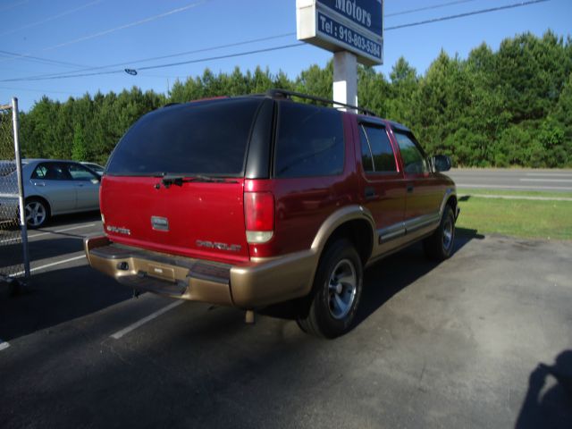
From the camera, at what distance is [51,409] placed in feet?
8.04

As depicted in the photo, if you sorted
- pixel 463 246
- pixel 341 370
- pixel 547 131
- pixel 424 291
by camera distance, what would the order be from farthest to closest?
pixel 547 131
pixel 463 246
pixel 424 291
pixel 341 370

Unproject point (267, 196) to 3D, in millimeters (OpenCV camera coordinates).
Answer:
(-123, -123, 2643)

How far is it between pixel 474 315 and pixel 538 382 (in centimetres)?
120

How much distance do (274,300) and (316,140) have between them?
135cm

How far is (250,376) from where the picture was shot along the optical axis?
9.28 feet

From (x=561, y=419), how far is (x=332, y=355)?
150 cm

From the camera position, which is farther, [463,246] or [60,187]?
[60,187]

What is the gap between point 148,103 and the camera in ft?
137

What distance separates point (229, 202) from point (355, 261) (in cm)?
146

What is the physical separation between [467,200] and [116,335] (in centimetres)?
1198

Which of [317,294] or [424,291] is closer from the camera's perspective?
[317,294]

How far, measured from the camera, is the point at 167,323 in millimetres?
3744

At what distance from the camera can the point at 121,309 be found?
409cm

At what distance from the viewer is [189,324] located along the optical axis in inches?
145

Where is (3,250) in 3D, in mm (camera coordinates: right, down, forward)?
(-4838, 619, 6758)

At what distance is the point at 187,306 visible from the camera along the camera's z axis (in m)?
4.16

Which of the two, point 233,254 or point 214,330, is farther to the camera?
point 214,330

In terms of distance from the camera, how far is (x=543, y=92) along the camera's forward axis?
1238 inches

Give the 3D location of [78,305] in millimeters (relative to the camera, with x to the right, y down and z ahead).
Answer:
(-2223, 970, 4227)

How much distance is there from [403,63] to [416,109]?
14.0 meters

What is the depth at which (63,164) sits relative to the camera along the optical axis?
31.9 feet

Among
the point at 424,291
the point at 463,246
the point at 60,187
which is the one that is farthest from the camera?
the point at 60,187
